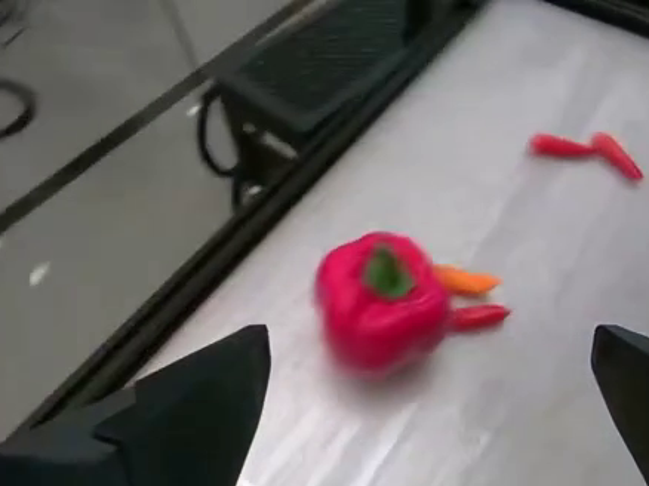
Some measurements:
To reach the red chili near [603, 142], does the red pepper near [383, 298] need to go left or right, judging by the image?
Answer: right
Will the fingertips stop short of the red pepper if the gripper is pushed forward 280 mm?
Answer: No
With respect to the picture, does the red pepper head down or up to reach the red chili?
Answer: up
depth check: moving the red chili to the red pepper, does it go closer to the camera or farther from it?
Answer: closer
